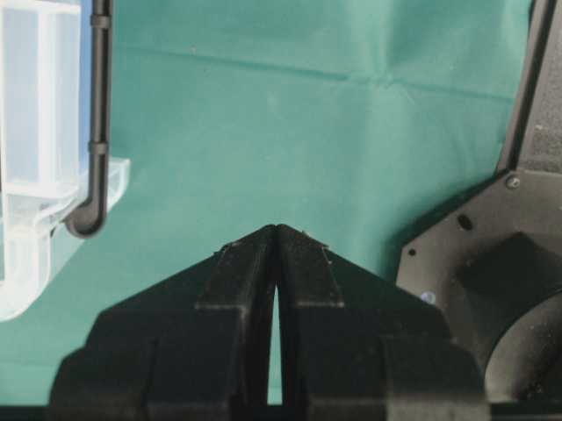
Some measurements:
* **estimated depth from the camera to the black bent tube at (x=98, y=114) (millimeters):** 277
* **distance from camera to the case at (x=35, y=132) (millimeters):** 216
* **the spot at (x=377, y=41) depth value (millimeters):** 362
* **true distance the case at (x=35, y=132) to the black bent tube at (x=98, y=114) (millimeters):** 63
